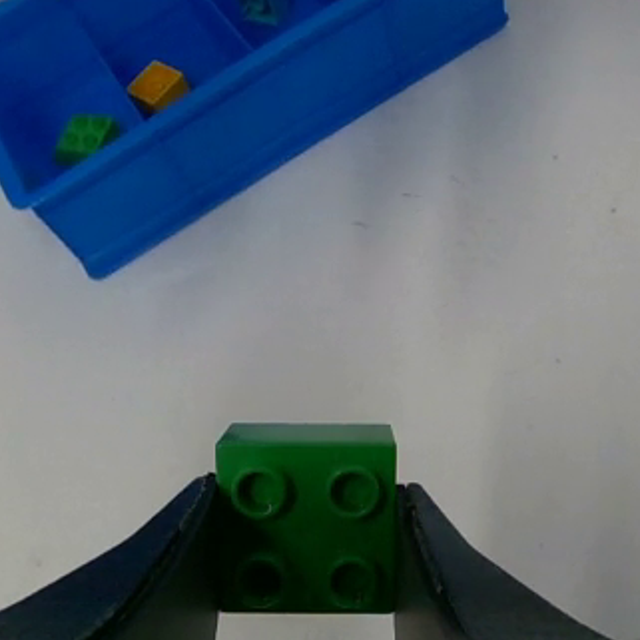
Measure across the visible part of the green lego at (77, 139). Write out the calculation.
True size ~ 4.8 cm
Opposite edges: (56, 154), (110, 117)
Size in the image = sqrt((110 - 56)**2 + (154 - 117)**2) = 65 px
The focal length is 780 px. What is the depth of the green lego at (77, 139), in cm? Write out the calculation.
Depth = focal length * true size / size in the image = 780 * 4.8 / 65 = 57.6 cm
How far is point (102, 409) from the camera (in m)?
0.48
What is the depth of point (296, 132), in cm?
51.2
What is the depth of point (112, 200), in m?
0.48
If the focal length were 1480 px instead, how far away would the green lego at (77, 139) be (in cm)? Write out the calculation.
Depth = focal length * true size / size in the image = 1480 * 4.8 / 65 = 109.3 cm
